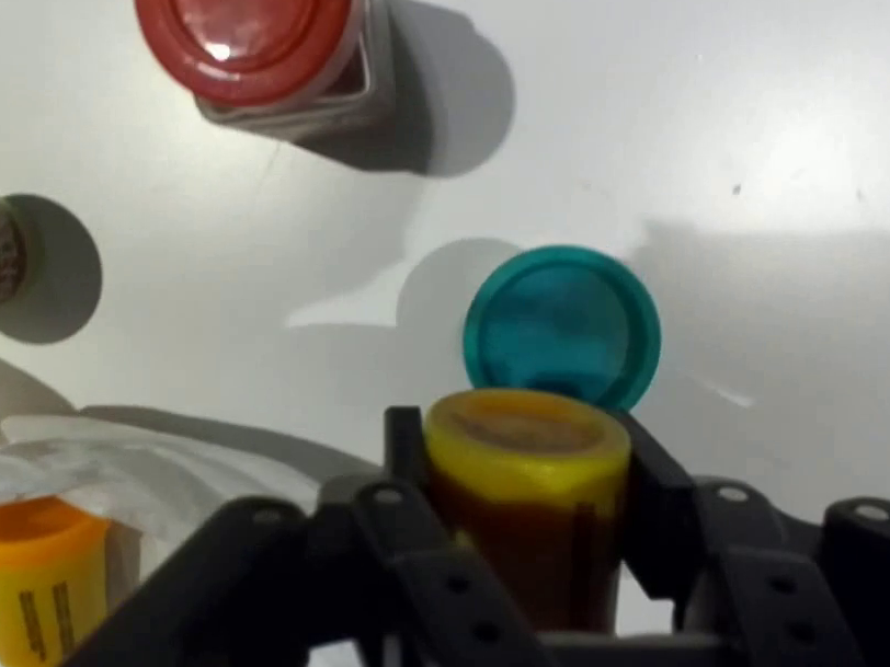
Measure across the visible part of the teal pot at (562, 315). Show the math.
True size: about 4.9 cm
Edge pixels: (470, 307), (661, 339)
Apparent size = sqrt((661 - 470)^2 + (339 - 307)^2) = 194 px
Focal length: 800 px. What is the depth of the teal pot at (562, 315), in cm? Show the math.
Distance from the camera = focal length * true size / apparent size = 800 * 4.9 / 194 = 20.2 cm
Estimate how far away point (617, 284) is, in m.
0.20
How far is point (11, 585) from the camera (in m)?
0.26
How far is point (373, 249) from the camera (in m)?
0.27
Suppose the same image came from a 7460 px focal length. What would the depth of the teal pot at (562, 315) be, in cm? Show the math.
Distance from the camera = focal length * true size / apparent size = 7460 * 4.9 / 194 = 188.4 cm
